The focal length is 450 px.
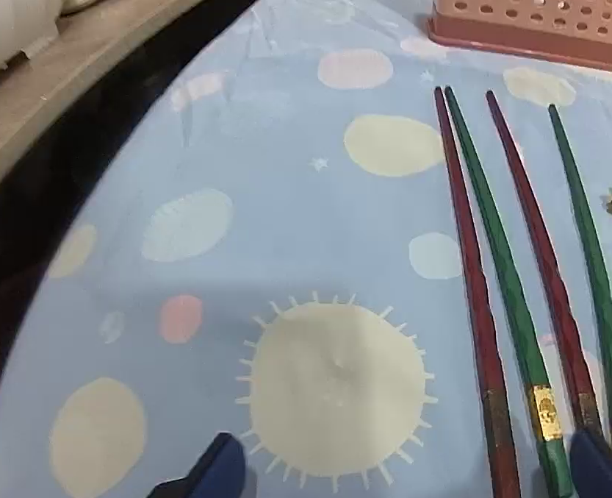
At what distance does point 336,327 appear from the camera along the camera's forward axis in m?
0.16

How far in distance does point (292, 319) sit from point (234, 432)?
0.154 ft

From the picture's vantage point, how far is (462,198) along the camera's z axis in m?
0.20

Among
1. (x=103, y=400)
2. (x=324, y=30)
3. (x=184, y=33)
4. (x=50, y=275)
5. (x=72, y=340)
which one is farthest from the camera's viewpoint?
(x=184, y=33)

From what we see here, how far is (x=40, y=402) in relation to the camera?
16.2 cm

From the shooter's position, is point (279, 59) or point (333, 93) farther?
point (279, 59)

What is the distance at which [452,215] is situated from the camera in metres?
0.19

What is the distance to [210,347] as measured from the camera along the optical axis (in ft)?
0.54

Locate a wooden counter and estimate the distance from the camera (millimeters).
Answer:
(35,124), 254 millimeters

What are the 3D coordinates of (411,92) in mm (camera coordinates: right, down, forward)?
(61, -98, 263)

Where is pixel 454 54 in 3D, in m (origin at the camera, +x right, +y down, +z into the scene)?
(0.099, -0.143, 0.291)

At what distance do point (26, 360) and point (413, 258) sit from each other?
182 mm

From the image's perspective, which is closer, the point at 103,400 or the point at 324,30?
the point at 103,400

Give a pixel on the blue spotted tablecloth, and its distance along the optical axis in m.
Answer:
(270,176), 0.225 m

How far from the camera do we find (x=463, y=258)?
0.569 feet

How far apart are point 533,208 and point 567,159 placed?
0.05 meters

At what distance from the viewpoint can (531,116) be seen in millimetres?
236

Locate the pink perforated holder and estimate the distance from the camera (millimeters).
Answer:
(546, 6), 265 millimeters

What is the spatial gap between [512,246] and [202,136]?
0.18m

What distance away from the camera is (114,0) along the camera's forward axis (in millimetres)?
463
